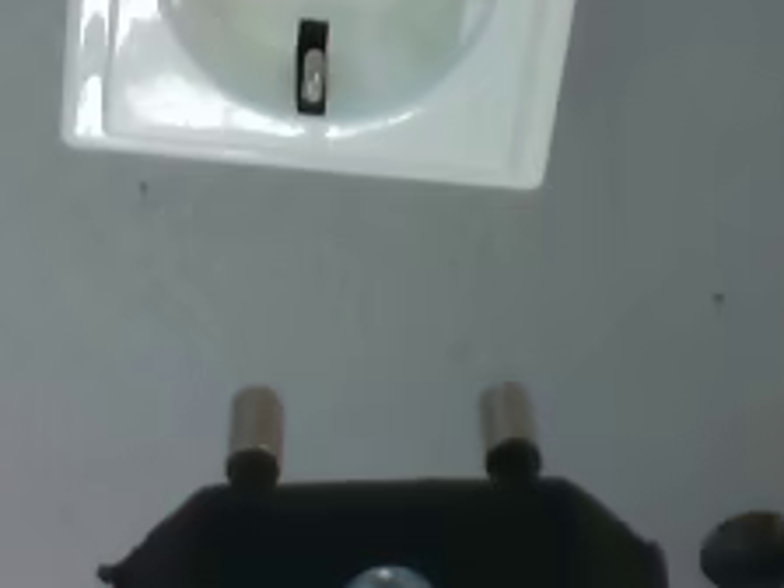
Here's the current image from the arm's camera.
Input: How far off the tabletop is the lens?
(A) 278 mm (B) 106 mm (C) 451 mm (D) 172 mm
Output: A
